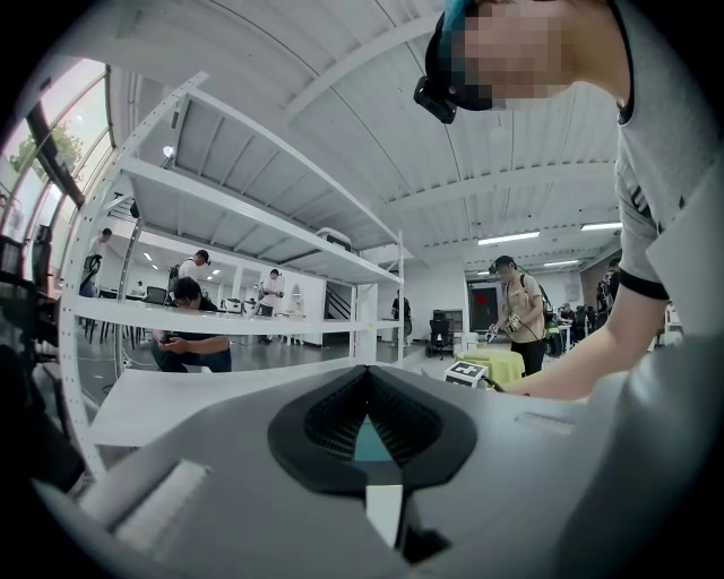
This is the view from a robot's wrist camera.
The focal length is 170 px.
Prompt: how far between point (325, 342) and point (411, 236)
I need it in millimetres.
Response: ~3089 mm

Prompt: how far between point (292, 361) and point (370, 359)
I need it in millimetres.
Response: ~1462 mm

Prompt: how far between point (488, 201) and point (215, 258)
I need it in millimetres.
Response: ~7519 mm

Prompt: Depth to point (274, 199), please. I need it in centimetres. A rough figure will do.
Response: 106 cm.

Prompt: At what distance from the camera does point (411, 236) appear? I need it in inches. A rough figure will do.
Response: The camera is 139 in from point (411, 236).

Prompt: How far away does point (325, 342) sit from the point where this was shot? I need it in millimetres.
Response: 3849 mm, roughly.

